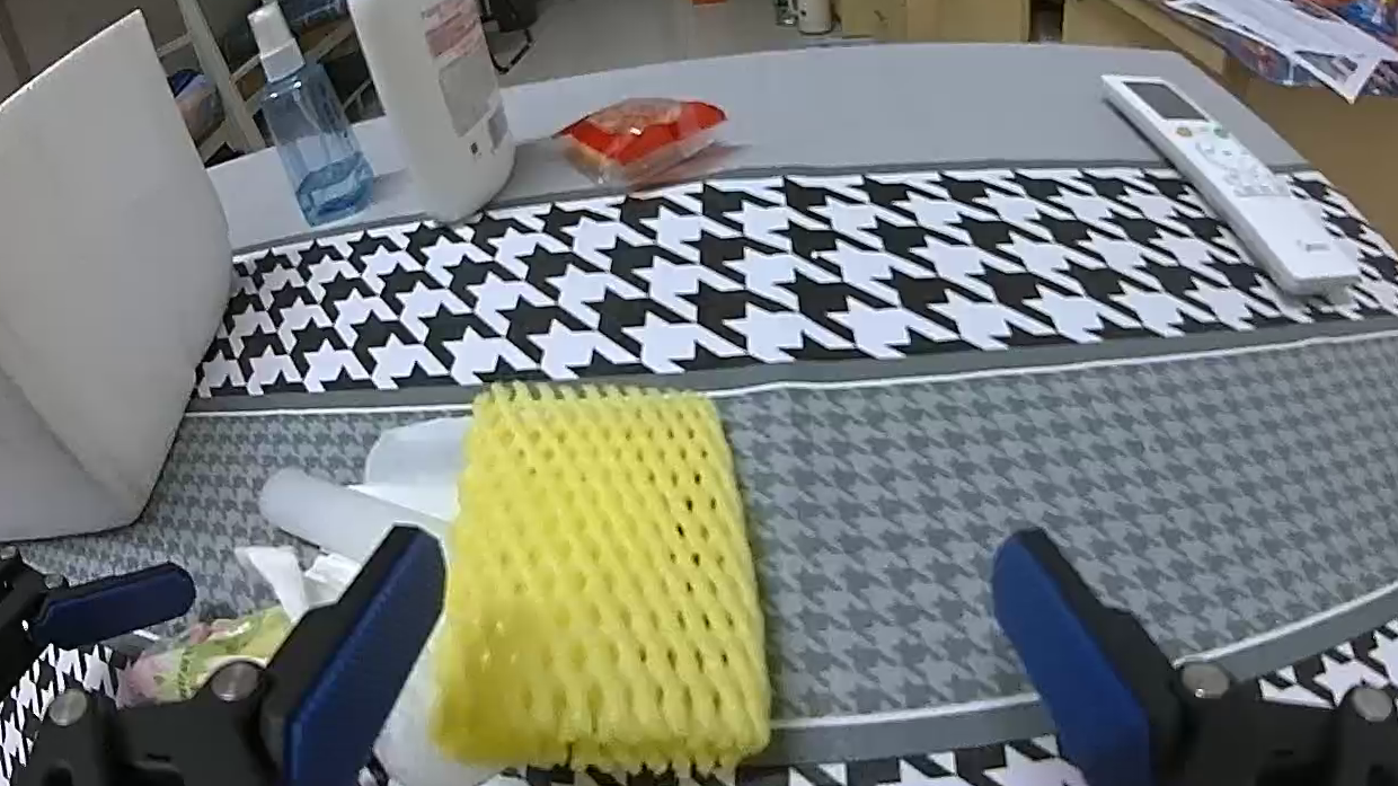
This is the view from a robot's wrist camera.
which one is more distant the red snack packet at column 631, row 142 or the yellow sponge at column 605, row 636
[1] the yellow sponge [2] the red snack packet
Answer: [2] the red snack packet
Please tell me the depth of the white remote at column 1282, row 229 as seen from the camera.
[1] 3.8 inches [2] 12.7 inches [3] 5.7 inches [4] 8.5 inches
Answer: [4] 8.5 inches
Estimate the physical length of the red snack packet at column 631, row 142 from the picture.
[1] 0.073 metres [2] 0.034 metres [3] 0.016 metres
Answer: [1] 0.073 metres
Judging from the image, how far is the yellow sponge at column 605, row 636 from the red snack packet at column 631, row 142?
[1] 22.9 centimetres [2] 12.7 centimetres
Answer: [1] 22.9 centimetres
